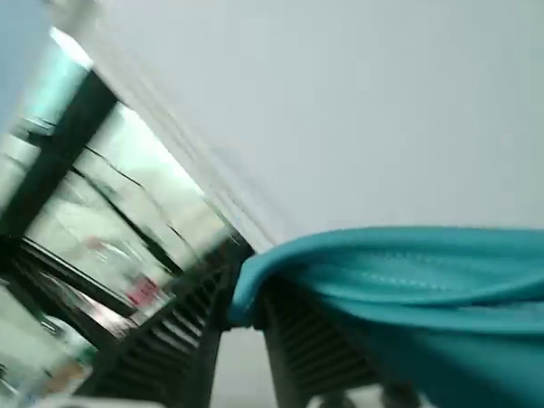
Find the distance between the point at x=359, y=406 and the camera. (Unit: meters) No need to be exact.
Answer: 0.07 m
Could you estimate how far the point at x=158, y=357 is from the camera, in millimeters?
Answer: 91 mm
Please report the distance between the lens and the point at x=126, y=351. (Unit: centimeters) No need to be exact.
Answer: 9 cm
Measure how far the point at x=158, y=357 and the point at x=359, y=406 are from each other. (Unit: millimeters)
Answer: 44 mm
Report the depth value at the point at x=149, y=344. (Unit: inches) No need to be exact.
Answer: 4 in
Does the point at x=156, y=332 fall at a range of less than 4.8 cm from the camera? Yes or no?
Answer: no
